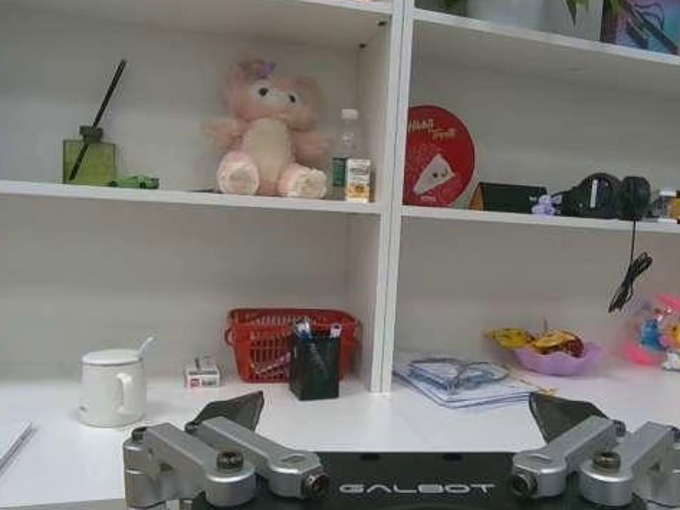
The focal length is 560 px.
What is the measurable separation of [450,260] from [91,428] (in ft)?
2.692

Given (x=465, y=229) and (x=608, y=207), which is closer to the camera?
(x=608, y=207)

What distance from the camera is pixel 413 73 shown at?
4.062 ft

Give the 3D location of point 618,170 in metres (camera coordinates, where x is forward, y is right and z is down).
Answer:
(1.382, 0.702, -0.214)

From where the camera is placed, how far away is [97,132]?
108.2 centimetres

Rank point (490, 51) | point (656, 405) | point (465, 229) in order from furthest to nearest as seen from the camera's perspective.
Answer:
point (465, 229) > point (490, 51) > point (656, 405)

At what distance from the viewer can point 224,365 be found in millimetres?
1172

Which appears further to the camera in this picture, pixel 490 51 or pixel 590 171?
pixel 590 171

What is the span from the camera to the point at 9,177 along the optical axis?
1078 mm

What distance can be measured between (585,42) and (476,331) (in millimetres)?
665

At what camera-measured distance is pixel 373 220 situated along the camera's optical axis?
1.055 meters

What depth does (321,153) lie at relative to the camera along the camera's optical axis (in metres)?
1.109

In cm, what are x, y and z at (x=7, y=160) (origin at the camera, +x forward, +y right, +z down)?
(108.2, -61.8, -17.6)

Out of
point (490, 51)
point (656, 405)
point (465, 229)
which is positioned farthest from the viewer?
point (465, 229)

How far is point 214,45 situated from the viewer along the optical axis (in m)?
1.147

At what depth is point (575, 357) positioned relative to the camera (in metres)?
1.266

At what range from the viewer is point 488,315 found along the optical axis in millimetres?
1333

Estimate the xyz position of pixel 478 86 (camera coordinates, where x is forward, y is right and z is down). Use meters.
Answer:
(1.278, 0.315, -0.383)

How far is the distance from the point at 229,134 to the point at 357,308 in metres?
0.420

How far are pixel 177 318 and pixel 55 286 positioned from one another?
0.777 feet

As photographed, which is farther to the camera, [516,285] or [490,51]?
[516,285]

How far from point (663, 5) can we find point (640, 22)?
2.82 inches

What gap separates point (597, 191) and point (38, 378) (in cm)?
114.5
